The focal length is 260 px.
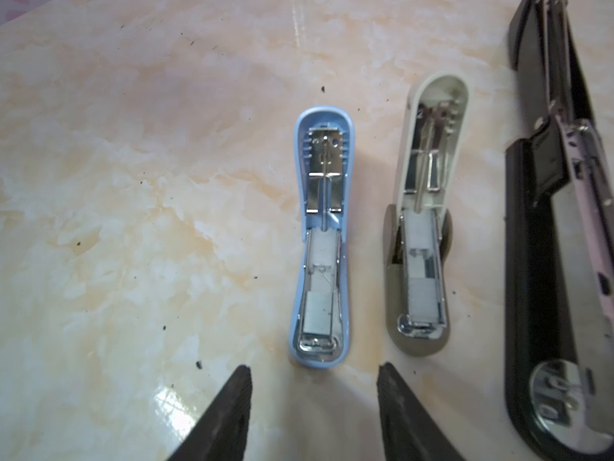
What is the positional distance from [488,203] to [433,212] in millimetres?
53

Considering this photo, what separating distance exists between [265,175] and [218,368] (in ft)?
0.354

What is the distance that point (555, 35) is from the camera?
0.163 meters

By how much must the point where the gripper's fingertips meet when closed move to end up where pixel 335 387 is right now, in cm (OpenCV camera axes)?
(1.2, 1.5, 2.1)

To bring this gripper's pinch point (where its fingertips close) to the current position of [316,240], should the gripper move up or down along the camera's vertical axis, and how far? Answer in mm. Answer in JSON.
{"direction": "up", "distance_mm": 45}

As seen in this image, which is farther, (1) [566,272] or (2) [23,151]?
(2) [23,151]

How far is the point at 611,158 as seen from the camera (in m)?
0.153

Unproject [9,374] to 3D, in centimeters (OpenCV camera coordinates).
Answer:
(-14.9, 6.8, 13.2)

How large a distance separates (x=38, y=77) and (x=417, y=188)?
1.155ft

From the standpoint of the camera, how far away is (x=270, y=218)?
15.7 cm

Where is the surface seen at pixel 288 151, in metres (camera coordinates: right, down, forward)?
(-0.013, -0.051, 0.179)

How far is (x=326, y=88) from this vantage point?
0.670 ft

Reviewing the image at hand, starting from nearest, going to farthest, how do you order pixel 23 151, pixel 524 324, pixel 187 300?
pixel 524 324
pixel 187 300
pixel 23 151

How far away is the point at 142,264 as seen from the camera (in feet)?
0.499

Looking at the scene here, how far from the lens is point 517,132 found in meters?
0.167

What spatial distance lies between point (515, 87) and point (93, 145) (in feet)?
1.048

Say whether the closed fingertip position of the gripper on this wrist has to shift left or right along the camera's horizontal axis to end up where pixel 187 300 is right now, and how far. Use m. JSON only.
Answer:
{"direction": "left", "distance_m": 0.065}

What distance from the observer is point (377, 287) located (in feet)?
0.432

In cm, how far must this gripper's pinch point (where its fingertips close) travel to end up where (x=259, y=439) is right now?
4.2

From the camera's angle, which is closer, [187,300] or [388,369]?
[388,369]

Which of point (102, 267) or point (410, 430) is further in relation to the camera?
point (102, 267)

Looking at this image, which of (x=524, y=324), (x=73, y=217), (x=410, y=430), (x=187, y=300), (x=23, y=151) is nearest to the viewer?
(x=410, y=430)

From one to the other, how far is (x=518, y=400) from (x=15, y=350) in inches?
9.43

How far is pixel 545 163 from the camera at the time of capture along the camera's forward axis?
13.0 cm

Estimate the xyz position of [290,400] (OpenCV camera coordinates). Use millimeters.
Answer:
(-7, 71, 115)

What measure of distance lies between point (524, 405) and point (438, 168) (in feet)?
0.314

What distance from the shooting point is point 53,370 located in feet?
0.430
